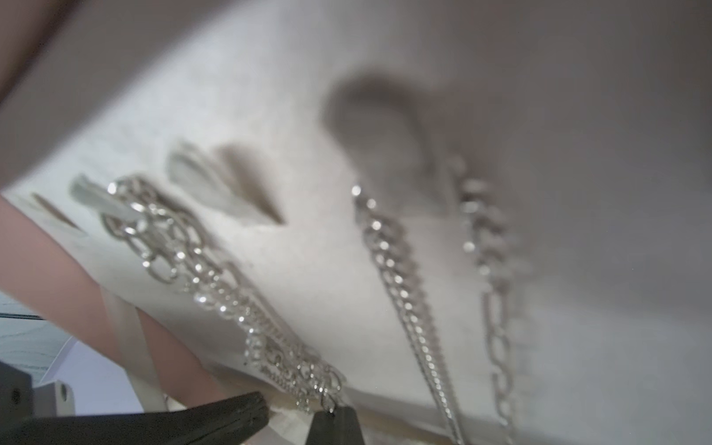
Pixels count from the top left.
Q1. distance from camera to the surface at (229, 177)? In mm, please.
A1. 51 millimetres

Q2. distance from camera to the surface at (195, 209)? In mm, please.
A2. 59 millimetres

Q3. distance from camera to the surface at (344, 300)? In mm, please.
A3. 69 millimetres

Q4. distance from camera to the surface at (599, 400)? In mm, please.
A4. 63 millimetres

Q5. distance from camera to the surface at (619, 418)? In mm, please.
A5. 64 millimetres

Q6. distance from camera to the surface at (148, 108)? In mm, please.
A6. 47 millimetres

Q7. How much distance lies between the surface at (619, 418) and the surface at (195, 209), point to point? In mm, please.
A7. 97 millimetres

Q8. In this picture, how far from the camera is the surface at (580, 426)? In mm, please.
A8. 72 millimetres

